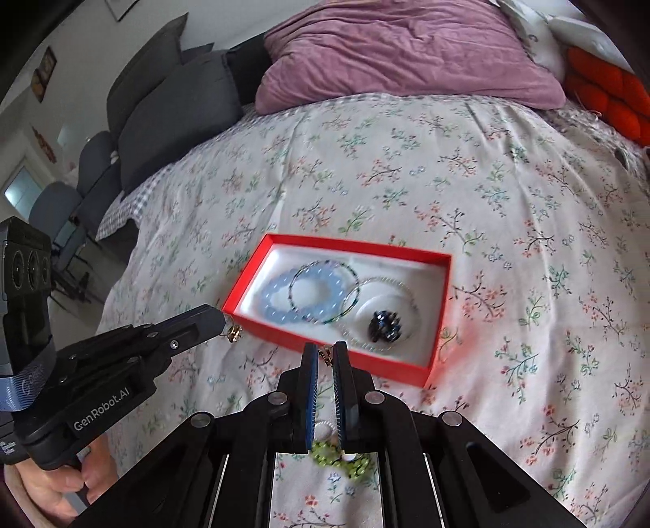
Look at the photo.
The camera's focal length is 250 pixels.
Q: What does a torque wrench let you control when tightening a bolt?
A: How much turning force is applied
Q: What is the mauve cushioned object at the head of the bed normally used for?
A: Resting your head on
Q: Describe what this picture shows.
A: A black gripper reaches over a flower-patterned bed where a shallow open box holds beaded jewelry, with pillows and dark chairs behind.
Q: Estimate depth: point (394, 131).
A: 32.1 centimeters
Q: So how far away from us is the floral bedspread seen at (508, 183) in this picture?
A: 24.1 centimeters
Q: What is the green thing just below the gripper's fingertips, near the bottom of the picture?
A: It is a piece of jewelry with green beads.
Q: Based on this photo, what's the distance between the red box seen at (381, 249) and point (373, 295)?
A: 3.8 centimeters
